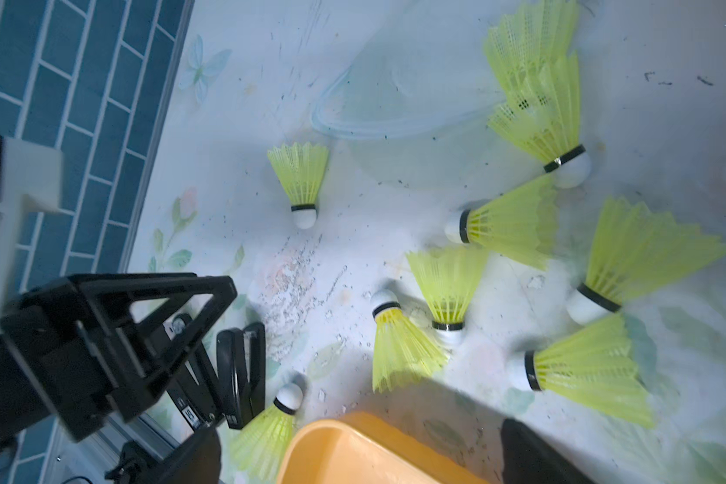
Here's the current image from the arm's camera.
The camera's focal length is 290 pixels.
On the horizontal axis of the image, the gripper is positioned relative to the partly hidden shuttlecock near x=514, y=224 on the left.
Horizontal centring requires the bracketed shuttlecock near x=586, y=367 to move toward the left.
